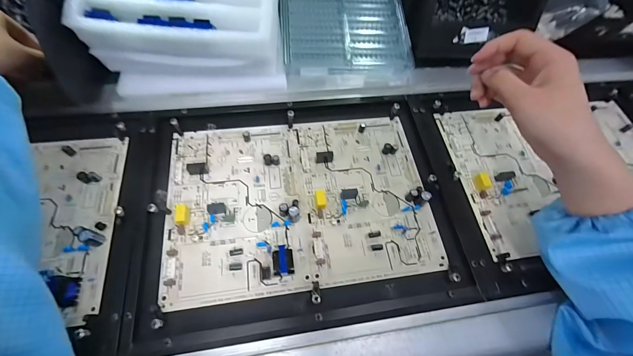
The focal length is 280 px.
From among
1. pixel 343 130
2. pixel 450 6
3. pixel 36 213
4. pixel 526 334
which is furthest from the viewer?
pixel 450 6

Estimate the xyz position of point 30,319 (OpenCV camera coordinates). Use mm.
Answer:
(-198, 98, 197)

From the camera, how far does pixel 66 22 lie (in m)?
0.285

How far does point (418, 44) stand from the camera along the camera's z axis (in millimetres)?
379

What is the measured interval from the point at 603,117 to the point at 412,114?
293 millimetres

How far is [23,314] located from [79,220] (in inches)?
4.63

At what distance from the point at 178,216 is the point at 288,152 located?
0.462 ft

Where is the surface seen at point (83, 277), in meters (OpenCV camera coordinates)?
(-0.220, 0.094, 0.268)

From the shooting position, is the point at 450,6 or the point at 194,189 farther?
the point at 450,6

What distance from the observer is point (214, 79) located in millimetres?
362

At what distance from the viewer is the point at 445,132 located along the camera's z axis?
1.241 feet

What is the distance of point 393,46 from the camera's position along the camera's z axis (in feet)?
1.291

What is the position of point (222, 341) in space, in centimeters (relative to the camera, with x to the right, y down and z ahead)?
(-8.4, 14.5, 25.2)

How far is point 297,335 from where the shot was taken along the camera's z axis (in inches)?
10.23

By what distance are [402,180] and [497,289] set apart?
14.5cm

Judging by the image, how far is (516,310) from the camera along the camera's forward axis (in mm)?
276

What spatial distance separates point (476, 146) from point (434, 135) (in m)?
0.058

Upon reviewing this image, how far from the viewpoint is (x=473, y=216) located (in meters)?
0.326

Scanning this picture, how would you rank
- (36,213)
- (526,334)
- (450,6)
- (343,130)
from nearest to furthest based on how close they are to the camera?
(36,213) → (526,334) → (343,130) → (450,6)

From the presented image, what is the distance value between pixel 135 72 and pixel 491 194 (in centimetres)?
46.0

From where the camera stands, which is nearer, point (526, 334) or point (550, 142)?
point (550, 142)

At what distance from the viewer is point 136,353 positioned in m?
0.238

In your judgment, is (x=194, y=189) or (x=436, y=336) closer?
(x=436, y=336)
